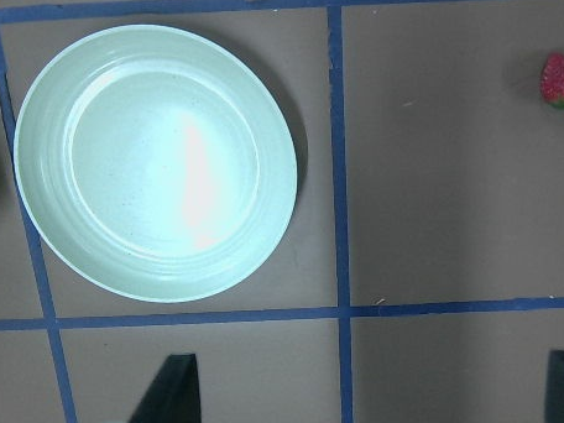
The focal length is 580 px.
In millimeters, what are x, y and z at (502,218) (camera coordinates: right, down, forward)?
(169, 5, 431)

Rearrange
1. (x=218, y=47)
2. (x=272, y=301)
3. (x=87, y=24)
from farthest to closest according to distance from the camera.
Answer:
1. (x=272, y=301)
2. (x=87, y=24)
3. (x=218, y=47)

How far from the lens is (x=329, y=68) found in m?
0.410

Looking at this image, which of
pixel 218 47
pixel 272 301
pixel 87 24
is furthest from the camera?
pixel 272 301

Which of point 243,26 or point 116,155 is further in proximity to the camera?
point 116,155

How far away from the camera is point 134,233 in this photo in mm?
451

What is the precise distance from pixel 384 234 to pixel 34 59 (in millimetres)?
282

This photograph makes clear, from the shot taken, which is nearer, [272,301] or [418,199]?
[418,199]

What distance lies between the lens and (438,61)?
40.2cm

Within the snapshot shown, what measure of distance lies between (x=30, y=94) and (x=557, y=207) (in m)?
0.386

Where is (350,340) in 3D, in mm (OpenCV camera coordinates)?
(57, 107, 472)

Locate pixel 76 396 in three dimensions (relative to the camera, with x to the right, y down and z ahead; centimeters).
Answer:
(-17.6, 15.9, 50.8)

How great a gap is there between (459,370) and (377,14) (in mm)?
292

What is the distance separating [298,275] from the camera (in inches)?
18.04

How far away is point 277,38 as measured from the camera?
40.7 centimetres

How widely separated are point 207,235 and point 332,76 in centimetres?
15.1

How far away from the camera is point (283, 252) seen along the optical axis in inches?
17.86

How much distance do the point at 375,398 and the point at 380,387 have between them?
1.2 cm

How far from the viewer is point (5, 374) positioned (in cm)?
50.7

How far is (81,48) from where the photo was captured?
39.8cm

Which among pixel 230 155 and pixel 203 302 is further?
pixel 203 302

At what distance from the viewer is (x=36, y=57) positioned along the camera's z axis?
0.424 metres

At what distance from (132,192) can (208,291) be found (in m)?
0.093
